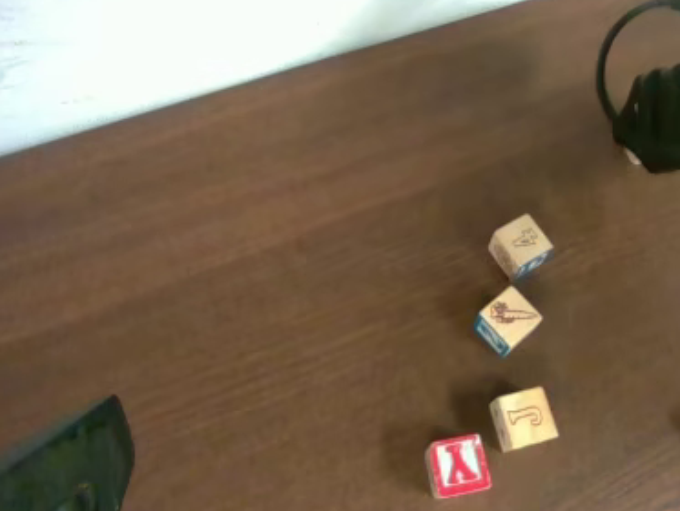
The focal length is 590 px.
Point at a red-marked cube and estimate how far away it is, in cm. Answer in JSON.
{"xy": [456, 462], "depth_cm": 34.0}
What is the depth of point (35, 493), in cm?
7.2
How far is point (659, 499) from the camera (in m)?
0.367
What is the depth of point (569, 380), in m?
0.397
